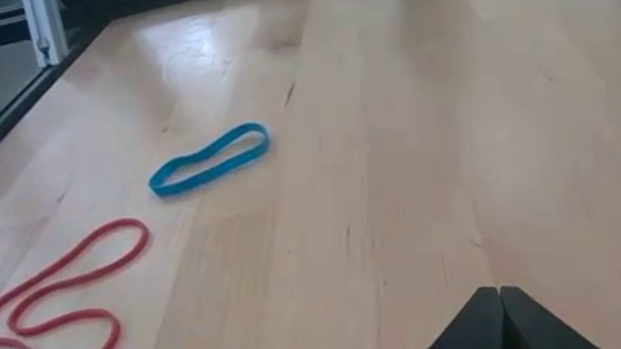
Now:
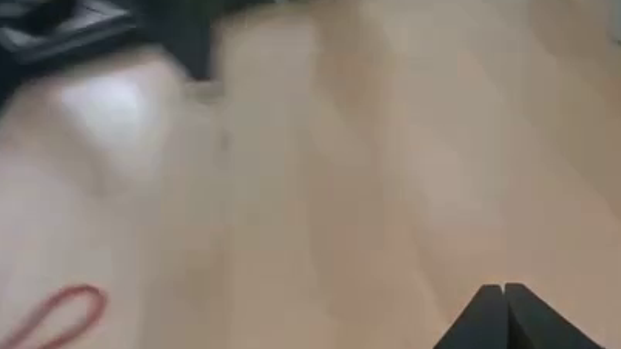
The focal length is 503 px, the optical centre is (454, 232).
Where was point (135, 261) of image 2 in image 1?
[185, 202]
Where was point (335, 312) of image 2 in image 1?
[382, 284]
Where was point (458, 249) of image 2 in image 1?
[525, 234]
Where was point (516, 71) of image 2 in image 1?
[610, 52]
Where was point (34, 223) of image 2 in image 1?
[98, 152]
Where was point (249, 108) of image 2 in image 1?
[320, 63]
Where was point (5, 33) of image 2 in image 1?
out of view
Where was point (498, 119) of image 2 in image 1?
[585, 100]
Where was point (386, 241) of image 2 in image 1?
[447, 215]
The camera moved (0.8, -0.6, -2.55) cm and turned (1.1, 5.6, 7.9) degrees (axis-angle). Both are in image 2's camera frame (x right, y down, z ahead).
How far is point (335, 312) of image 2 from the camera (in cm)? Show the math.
In image 1: (382, 284)
Lens distortion: small
With the camera's turn undone = (382, 284) rotated by (-1.1, -5.6, -7.9) degrees = (340, 308)
Disparity in x = 340 - 335 = 5 px, too small to triangulate
Depth ≈ 22.9 cm
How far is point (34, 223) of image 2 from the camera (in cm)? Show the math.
In image 1: (98, 152)
Lens distortion: small
With the camera's turn undone = (98, 152) rotated by (-1.1, -5.6, -7.9) degrees = (12, 213)
Disparity in x = 12 - 34 = -22 px
Pixels from centre = 12 - 454 = -442 px
Depth = (focal length · move right - pixels from centre · move ahead) / disparity = (503 · 0.8 - (-442) · (-2.55)) / (-22) = (402.4 - 1127.1) / (-22) = -724.7 / (-22) = 32.9 cm
